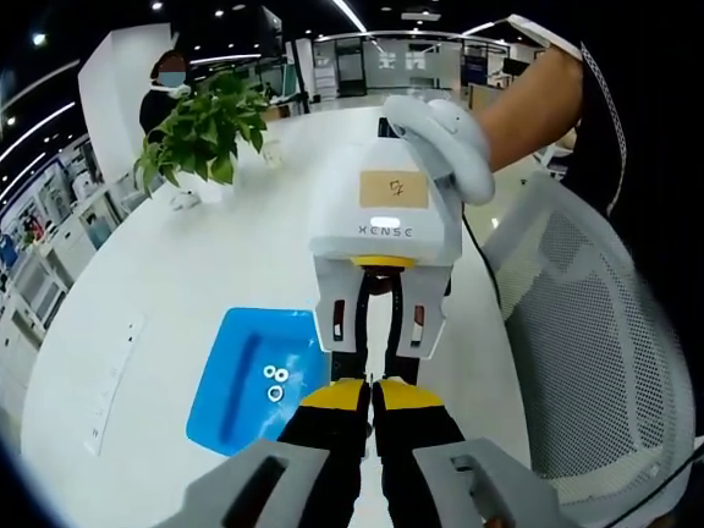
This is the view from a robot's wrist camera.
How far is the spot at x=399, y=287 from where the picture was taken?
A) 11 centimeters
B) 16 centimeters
B
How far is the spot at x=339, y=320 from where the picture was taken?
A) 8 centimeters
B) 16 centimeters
B
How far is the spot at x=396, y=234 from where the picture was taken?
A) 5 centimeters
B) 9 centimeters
B
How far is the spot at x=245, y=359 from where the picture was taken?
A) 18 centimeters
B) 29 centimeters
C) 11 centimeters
B
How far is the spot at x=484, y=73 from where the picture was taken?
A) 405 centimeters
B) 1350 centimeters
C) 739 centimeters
A
